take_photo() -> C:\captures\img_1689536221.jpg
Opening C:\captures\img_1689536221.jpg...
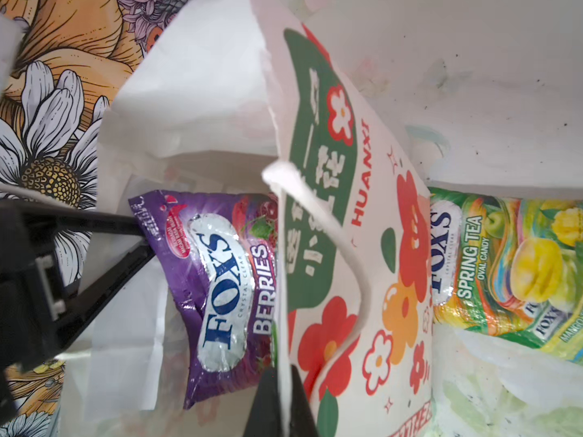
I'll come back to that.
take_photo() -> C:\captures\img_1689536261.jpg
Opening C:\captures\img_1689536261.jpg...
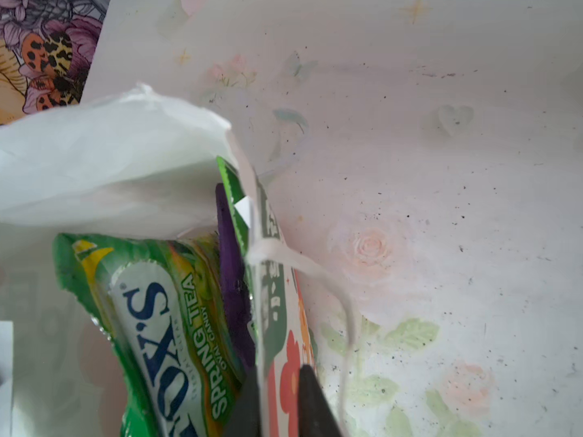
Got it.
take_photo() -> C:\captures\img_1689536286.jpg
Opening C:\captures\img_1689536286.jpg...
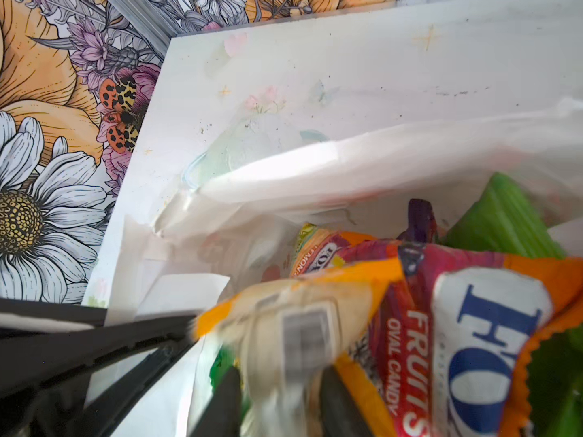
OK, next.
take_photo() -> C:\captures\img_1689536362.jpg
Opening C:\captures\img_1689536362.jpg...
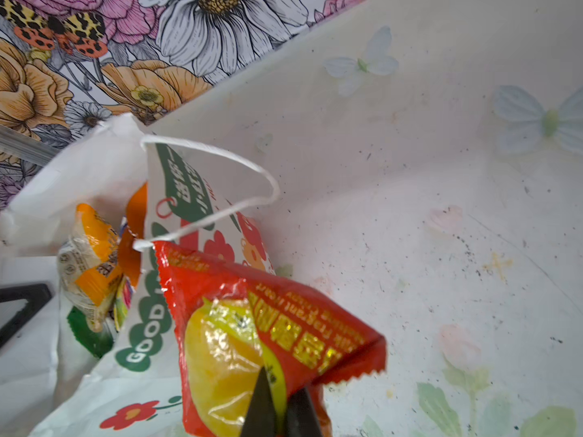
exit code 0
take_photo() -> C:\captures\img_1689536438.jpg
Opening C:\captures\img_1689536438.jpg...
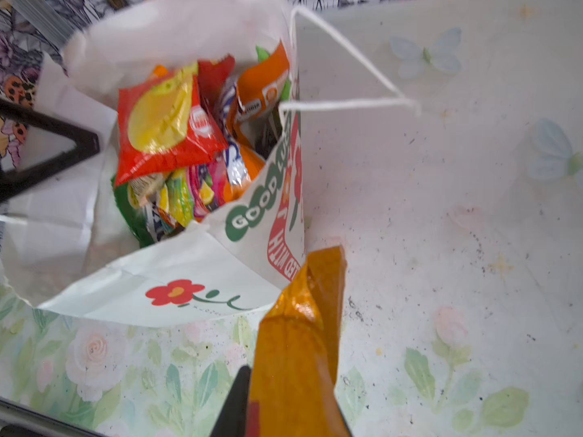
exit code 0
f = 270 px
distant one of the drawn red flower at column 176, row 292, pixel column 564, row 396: pixel column 564, row 396
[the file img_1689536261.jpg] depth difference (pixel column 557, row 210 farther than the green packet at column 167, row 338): 0.16 meters
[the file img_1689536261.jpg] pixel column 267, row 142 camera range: 0.36 meters
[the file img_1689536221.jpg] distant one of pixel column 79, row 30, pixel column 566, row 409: pixel column 79, row 30
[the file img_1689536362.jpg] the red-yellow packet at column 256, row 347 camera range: 0.08 meters
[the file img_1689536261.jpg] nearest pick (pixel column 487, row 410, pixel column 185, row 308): pixel column 185, row 308
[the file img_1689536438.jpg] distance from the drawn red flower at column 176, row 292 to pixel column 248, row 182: 0.10 meters
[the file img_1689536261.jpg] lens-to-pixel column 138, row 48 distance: 0.45 meters
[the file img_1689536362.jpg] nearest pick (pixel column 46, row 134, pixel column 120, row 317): pixel column 120, row 317
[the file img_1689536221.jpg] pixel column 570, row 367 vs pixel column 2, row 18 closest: pixel column 2, row 18
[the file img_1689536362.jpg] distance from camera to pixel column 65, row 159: 0.21 meters
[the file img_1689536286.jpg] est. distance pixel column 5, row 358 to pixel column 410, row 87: 0.42 meters
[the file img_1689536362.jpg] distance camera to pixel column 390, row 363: 0.31 meters
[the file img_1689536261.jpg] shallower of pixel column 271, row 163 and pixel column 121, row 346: pixel column 121, row 346
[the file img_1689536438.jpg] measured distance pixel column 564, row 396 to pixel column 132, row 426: 0.52 meters
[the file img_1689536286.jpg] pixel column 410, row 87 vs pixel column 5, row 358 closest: pixel column 5, row 358
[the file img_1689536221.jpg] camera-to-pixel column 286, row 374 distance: 0.08 meters
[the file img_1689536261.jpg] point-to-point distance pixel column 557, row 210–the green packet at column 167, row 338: 0.35 meters
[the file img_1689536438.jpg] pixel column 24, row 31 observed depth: 0.58 meters
